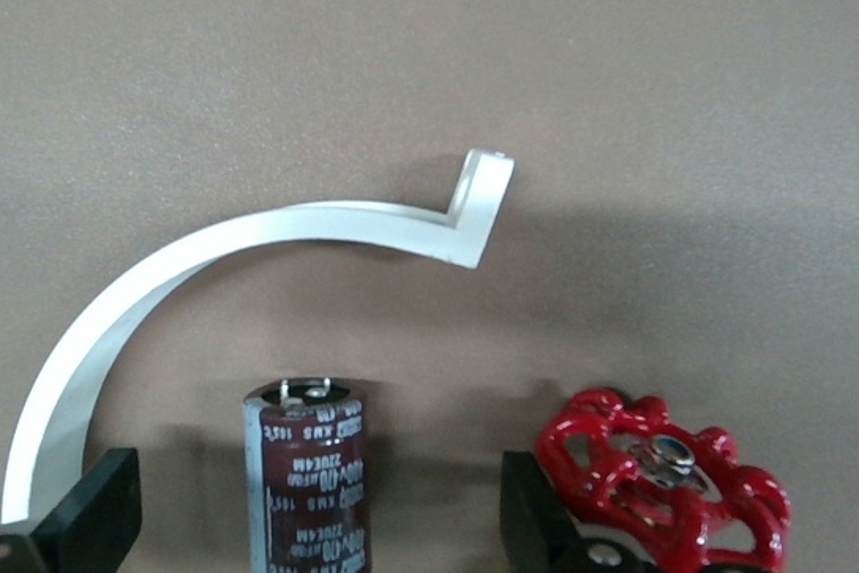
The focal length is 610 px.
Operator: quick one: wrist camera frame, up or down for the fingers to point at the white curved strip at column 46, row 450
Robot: Up.
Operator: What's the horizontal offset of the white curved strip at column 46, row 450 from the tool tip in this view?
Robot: 0.07 m left.
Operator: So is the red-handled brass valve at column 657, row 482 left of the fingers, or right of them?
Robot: Right.
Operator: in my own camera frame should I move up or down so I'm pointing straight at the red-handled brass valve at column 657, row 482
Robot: Up.
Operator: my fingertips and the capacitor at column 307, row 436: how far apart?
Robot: 0.04 m.
